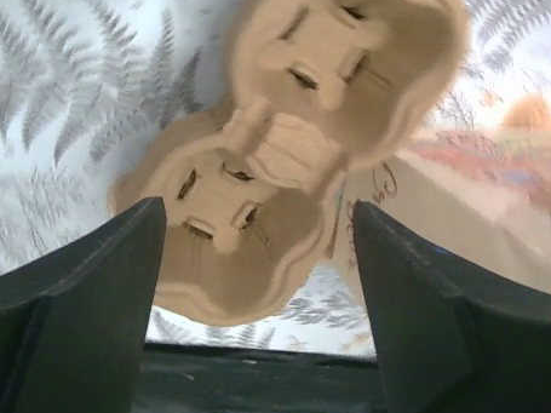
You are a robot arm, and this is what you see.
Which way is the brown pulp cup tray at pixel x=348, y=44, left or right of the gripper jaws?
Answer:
Hmm, right.
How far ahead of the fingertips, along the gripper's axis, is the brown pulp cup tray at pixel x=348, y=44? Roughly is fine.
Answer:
Close to 133 mm.
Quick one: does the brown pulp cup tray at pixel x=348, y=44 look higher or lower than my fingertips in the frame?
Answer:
The brown pulp cup tray at pixel x=348, y=44 is higher in the frame.
